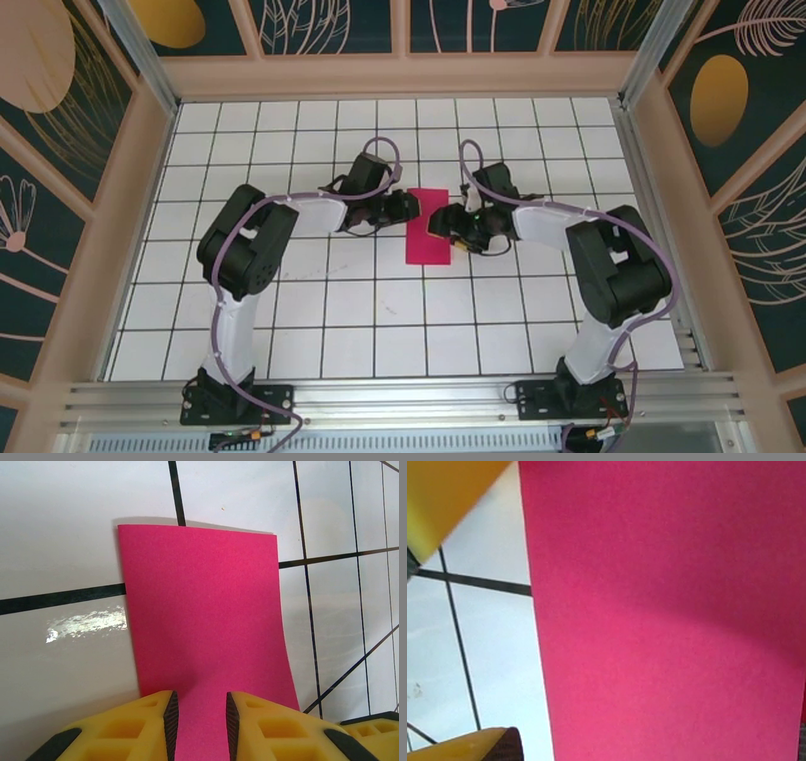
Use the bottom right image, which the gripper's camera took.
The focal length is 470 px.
Query: Left/right offset of the paper @ (671,548) with respect to the end effector?
Result: 0.4 cm right
Query: If I'm looking through this camera, how far away is the paper @ (671,548)?
A. 11.2 cm
B. 24.4 cm
Result: A.
